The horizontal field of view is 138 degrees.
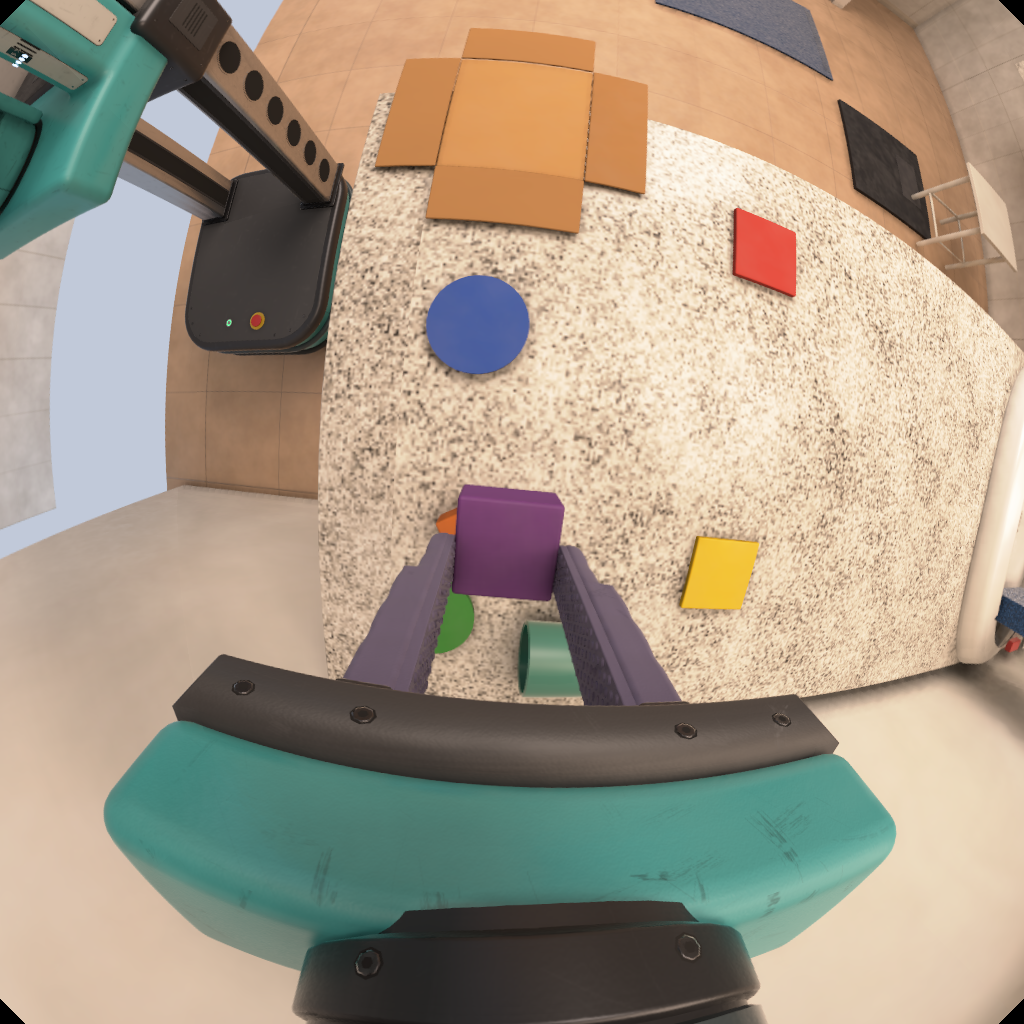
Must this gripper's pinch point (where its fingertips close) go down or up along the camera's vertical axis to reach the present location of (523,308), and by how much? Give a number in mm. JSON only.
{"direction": "up", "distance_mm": 201}

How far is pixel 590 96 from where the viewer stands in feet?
0.92

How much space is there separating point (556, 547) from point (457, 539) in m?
0.05

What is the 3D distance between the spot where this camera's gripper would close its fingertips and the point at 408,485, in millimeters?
207

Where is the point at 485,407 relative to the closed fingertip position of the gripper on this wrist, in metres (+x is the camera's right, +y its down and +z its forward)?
(-0.020, -0.117, 0.163)

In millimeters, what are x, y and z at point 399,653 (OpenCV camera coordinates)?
(-28, 36, 101)

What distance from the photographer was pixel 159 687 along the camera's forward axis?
14.97 inches

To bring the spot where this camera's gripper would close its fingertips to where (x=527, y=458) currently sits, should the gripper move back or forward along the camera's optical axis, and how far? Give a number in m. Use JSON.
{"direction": "forward", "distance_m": 0.176}

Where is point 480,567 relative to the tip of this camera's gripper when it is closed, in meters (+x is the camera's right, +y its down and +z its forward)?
(-0.012, 0.002, -0.005)

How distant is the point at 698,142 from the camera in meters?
0.30

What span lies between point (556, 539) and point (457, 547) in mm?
47

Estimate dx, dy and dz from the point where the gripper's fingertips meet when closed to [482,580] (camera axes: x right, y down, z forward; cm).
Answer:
(-1.1, 0.8, -0.3)

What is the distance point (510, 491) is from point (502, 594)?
5.1 centimetres

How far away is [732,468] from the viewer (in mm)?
391

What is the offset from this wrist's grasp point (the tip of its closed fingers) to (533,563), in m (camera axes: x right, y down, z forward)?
(0.014, 0.000, -0.004)

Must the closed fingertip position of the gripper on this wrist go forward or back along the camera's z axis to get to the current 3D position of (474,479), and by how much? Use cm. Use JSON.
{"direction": "forward", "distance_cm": 18.0}

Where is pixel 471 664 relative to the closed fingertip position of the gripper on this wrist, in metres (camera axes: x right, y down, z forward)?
(-0.040, 0.139, 0.230)

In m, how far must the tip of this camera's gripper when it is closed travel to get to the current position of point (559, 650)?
0.19

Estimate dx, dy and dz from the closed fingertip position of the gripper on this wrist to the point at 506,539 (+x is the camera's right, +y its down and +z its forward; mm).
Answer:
(1, -12, -8)

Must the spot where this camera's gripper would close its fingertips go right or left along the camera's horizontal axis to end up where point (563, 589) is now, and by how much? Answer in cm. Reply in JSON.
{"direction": "right", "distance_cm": 2.5}
